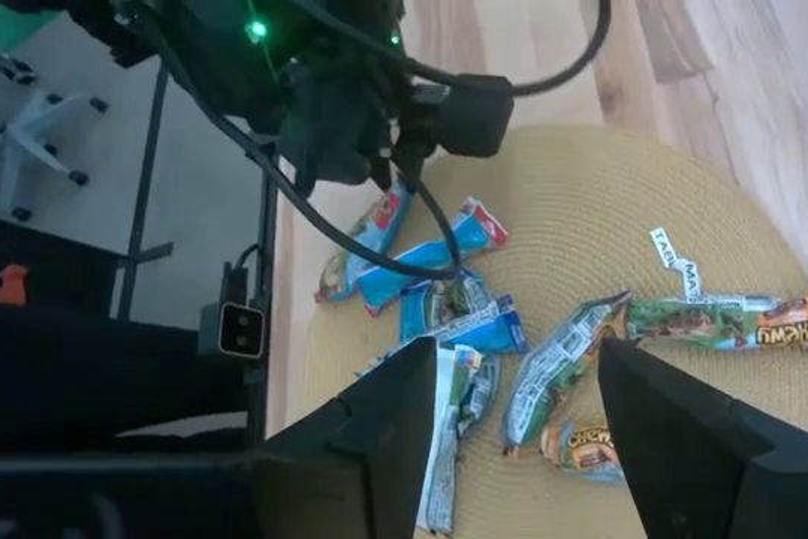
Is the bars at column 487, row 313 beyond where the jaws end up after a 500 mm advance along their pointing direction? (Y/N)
N
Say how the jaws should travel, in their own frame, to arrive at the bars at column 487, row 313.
left: 3 mm; down: 87 mm; forward: 206 mm
